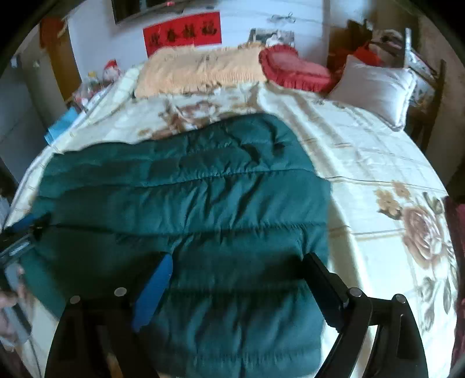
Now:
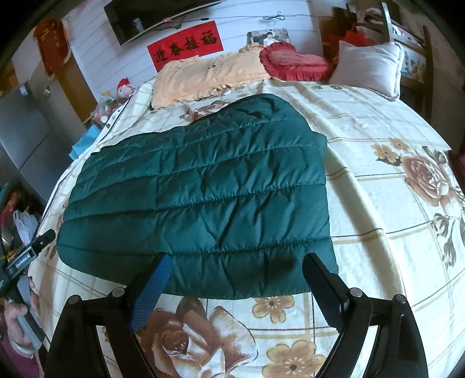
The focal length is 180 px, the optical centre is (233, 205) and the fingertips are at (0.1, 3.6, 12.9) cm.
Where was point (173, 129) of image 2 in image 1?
[144, 142]
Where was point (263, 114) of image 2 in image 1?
[262, 154]
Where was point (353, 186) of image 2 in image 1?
[350, 252]
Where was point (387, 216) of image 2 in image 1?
[379, 284]
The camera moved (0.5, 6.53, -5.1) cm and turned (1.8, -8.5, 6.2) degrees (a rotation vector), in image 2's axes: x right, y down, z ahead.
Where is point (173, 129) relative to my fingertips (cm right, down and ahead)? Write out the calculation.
Same point in image 1: (144, 142)
Lens distortion: too large to triangulate
Estimated depth ~ 24.1 cm
Right of the camera ~ -9.1 cm
Down from the camera ~ -11.5 cm
Offset = (right, down, depth) - fingertips = (-9.1, -11.5, 24.1) - (0.1, 3.6, 12.9) = (-9.2, -15.1, 11.2) cm
If I closed now, would that point be between the fingertips? no
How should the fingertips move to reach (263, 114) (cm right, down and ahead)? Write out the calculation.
Same point in image 1: (262, 154)
Lens distortion: too large to triangulate
Estimated depth ~ 19.4 cm
Right of the camera ~ 3.6 cm
Down from the camera ~ -11.0 cm
Offset = (right, down, depth) - fingertips = (3.6, -11.0, 19.4) - (0.1, 3.6, 12.9) = (3.5, -14.6, 6.5) cm
If I closed now, would that point be between the fingertips? no
